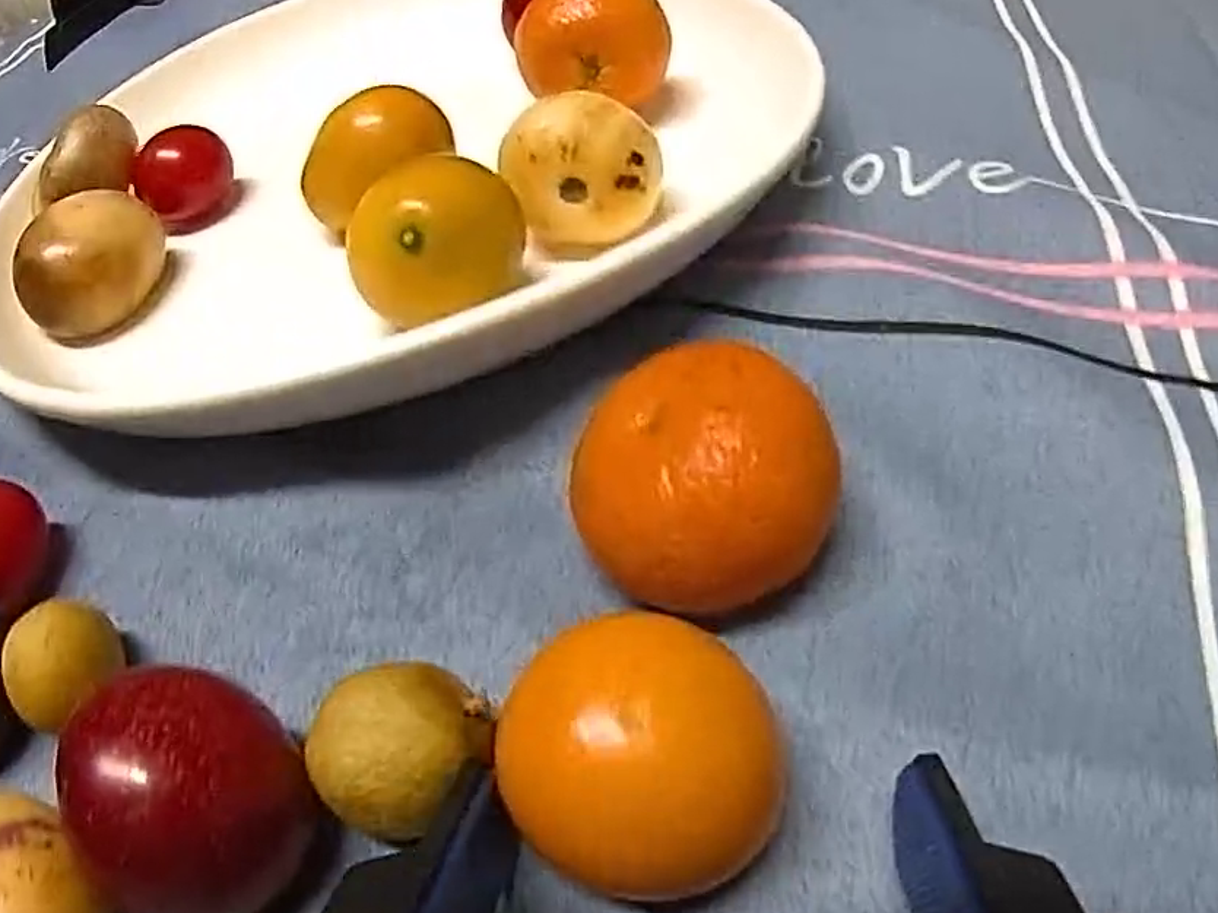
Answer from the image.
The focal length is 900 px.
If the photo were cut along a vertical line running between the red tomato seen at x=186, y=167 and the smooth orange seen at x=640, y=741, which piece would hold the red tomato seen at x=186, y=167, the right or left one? Left.
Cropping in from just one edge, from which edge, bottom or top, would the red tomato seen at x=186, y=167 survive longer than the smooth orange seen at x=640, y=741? Bottom.
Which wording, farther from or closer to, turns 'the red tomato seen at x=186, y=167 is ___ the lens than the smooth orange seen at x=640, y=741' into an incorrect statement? Closer to.
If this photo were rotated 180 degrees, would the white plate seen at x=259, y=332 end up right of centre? Yes.
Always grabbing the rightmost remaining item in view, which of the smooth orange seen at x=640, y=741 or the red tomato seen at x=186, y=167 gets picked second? The red tomato.
